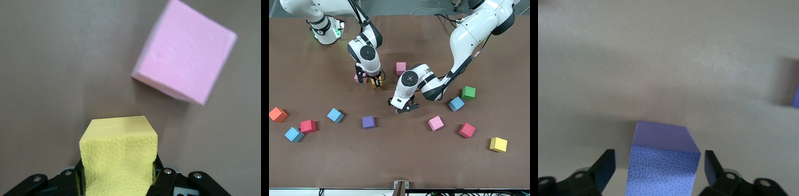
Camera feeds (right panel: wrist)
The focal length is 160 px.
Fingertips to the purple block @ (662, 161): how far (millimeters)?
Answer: Approximately 34 mm.
